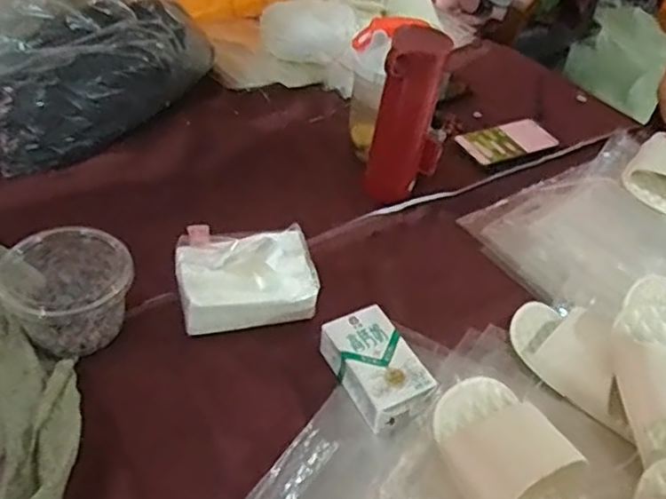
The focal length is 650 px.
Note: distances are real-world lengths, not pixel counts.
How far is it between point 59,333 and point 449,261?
41.5 centimetres

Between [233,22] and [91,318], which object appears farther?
[233,22]

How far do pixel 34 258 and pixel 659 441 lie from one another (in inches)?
22.67

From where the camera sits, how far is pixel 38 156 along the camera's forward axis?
29.57 inches

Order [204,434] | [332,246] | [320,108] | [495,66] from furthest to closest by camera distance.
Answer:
[495,66] > [320,108] > [332,246] > [204,434]

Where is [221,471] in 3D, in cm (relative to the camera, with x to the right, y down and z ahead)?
(-9.0, 18.0, 52.6)

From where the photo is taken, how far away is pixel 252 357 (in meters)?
0.623

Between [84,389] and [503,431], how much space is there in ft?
1.144

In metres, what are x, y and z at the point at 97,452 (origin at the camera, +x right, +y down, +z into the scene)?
(-0.188, 0.162, 0.517)

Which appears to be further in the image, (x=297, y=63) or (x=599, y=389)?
(x=297, y=63)

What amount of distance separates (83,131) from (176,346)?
0.309 meters

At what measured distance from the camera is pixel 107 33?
0.768m

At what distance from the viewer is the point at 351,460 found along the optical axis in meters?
0.557

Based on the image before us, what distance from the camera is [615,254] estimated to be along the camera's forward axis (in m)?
0.752

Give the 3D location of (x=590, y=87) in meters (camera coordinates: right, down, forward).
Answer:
(0.736, -0.464, 1.858)

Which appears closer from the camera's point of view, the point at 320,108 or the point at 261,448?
the point at 261,448

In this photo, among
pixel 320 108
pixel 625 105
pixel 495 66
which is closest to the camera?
pixel 320 108

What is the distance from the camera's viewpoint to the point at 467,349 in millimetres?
658

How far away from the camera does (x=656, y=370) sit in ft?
1.842

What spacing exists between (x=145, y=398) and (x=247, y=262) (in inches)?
6.05

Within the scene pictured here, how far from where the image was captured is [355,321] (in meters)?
0.627

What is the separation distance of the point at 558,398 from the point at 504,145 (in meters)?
0.420

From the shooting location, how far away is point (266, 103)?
3.115 ft
